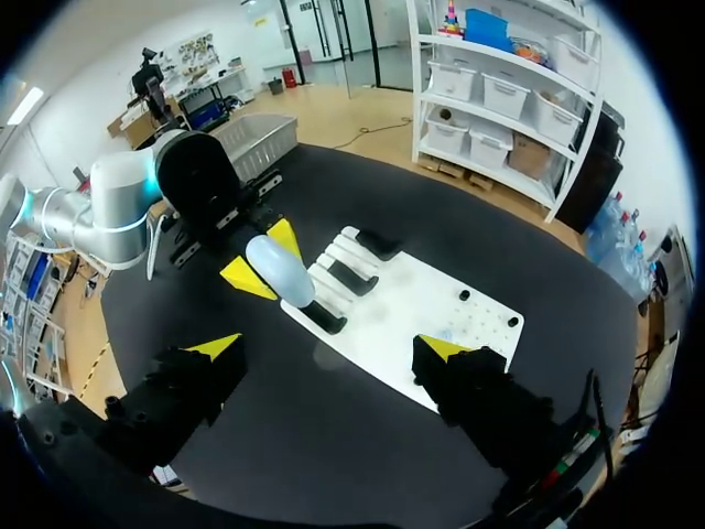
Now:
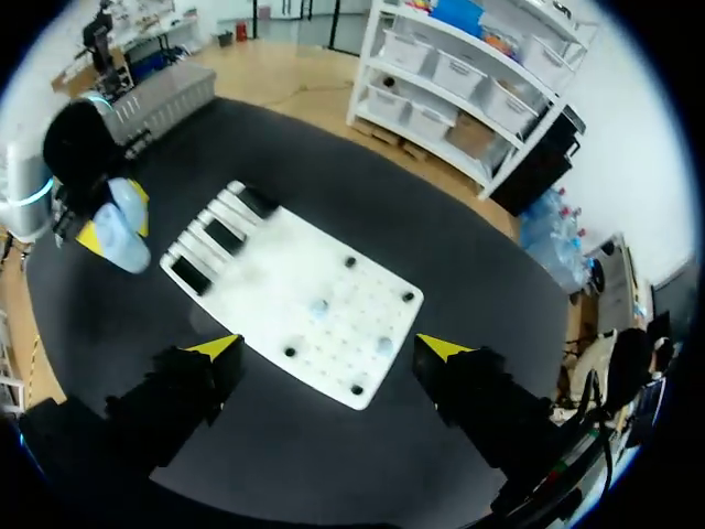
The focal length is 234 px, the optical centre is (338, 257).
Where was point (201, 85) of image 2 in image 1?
[285, 132]
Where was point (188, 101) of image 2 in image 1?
[275, 148]
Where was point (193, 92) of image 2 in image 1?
[279, 138]
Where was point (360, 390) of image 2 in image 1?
hidden
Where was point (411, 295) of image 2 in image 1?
[516, 320]
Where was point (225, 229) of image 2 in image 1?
[350, 271]
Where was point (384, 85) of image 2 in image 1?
[442, 118]
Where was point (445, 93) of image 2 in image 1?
[497, 116]
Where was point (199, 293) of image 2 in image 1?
[328, 332]
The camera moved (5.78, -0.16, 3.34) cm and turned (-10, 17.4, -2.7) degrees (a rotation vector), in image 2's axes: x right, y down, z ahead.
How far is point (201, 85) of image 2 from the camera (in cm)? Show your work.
In image 1: (285, 132)
Lens distortion: too large to triangulate
Depth by eye: about 33.2 cm
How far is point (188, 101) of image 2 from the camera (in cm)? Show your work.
In image 1: (275, 148)
Lens distortion: too large to triangulate
Depth by eye: about 33.7 cm
